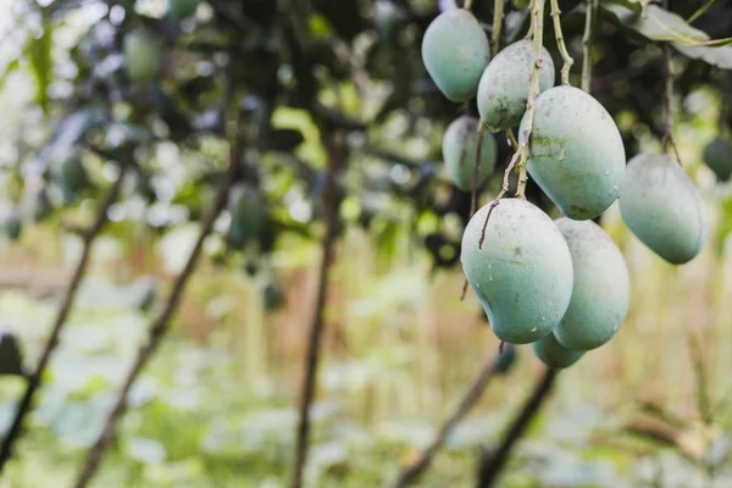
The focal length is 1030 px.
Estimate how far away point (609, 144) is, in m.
0.788
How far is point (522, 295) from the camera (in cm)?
75.7
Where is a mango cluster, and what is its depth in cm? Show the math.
Position in the image: (576, 177)
Edge pixels: (461, 9), (613, 336)
Apparent size = sqrt((613 - 461)^2 + (336 - 9)^2) = 361 px
Actual size: about 27.7 cm
Distance from the camera = focal length * actual size / apparent size = 1030 * 27.7 / 361 = 79.0 cm
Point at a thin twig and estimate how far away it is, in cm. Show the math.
Position in the image: (669, 104)
Edge pixels: (666, 43), (676, 161)
Apparent size = sqrt((676 - 666)^2 + (161 - 43)^2) = 118 px
Actual size: about 10.7 cm
Distance from the camera = focal length * actual size / apparent size = 1030 * 10.7 / 118 = 93.4 cm
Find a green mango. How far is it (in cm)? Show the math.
Position in the image: (519, 270)
Edge pixels: (502, 200), (536, 339)
Apparent size = sqrt((536 - 502)^2 + (339 - 200)^2) = 143 px
Actual size: about 10.6 cm
Distance from the camera = focal length * actual size / apparent size = 1030 * 10.6 / 143 = 76.3 cm
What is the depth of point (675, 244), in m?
0.909
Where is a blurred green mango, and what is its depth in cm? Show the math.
Position in the image: (664, 208)
Edge pixels: (637, 155), (691, 259)
Apparent size = sqrt((691 - 637)^2 + (259 - 155)^2) = 117 px
Actual size: about 10.3 cm
Distance from the camera = focal length * actual size / apparent size = 1030 * 10.3 / 117 = 90.7 cm
